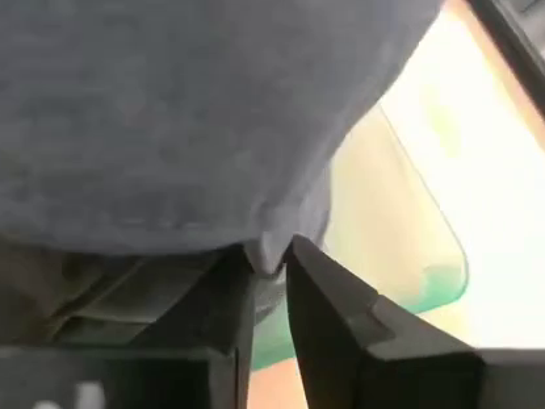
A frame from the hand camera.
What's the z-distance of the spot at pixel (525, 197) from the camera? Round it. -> 35 cm
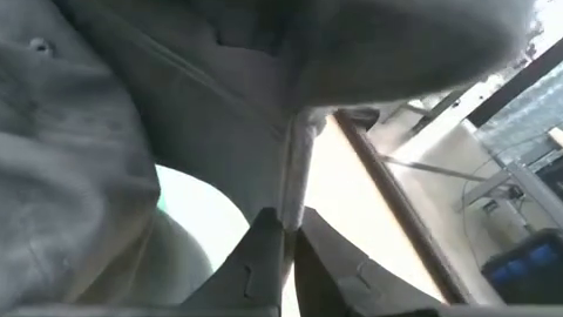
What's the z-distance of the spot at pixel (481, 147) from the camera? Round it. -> 448 cm
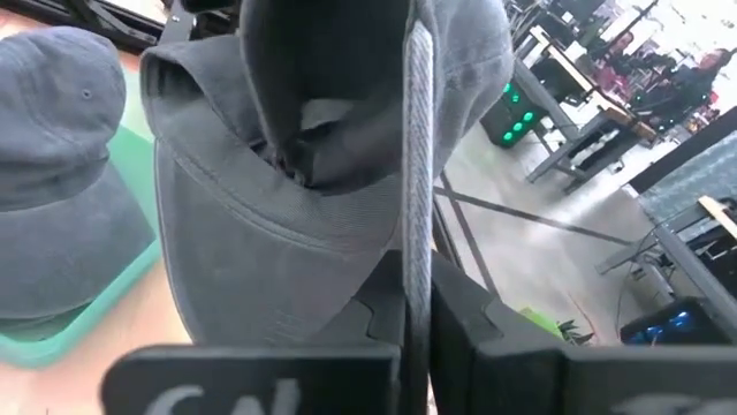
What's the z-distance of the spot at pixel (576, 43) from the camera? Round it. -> 313 cm
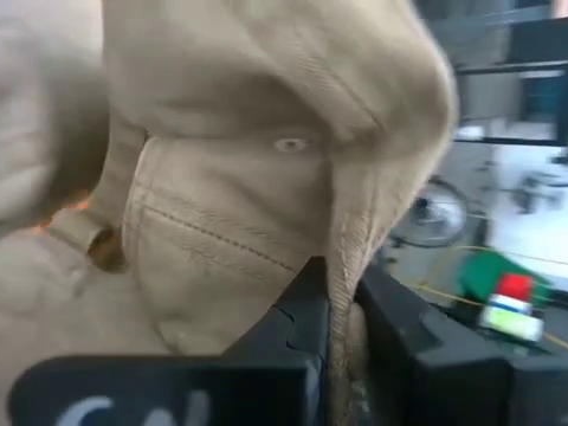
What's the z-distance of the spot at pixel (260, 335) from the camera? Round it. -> 6 cm
